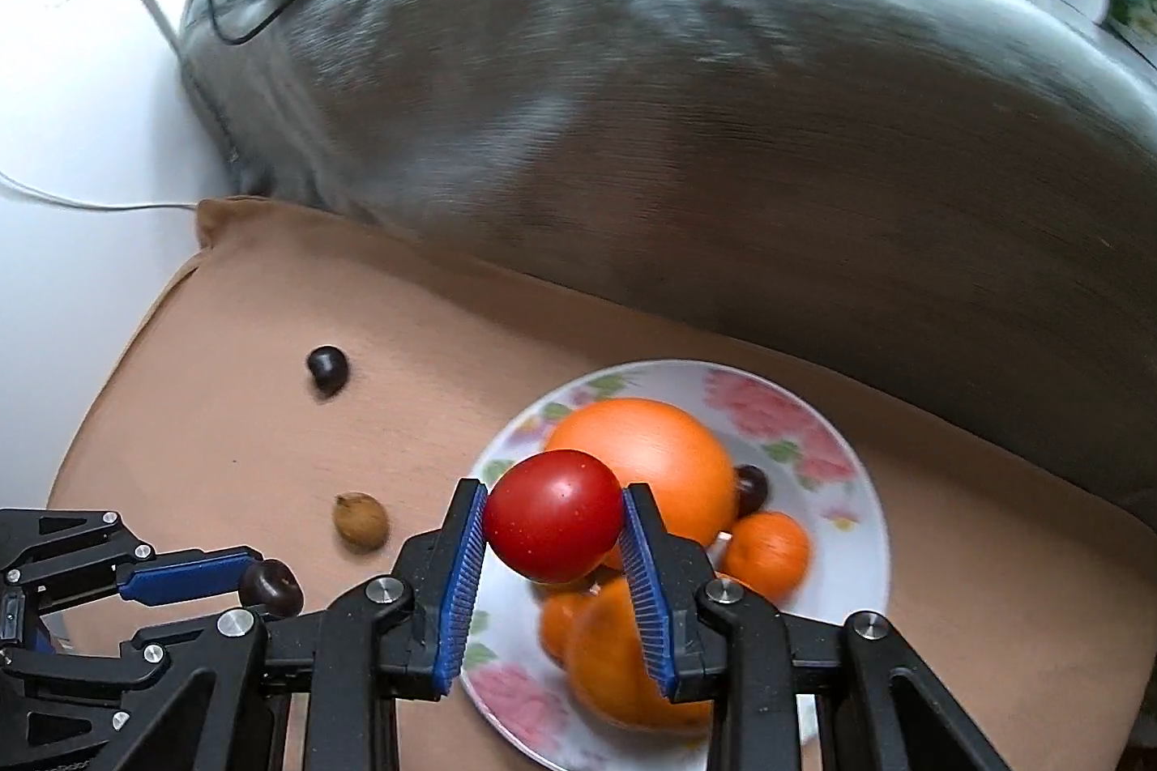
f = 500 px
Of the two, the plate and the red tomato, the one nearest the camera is the red tomato.
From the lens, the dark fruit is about 7in away.
